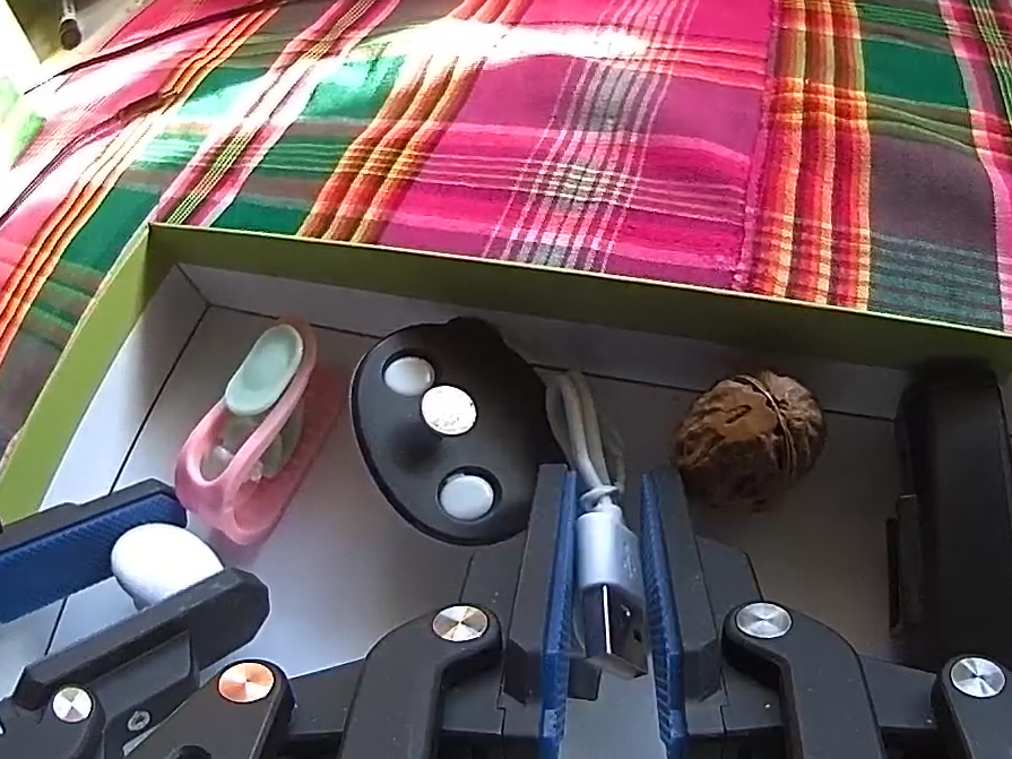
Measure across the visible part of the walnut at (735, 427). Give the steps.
Real size ≈ 2.2 cm
Edge pixels: (704, 392), (789, 487)
Apparent size = √((789 − 704)² + (487 − 392)²) = 127 px
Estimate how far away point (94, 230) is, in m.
0.209
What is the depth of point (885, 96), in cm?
20.3
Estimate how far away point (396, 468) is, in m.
0.120
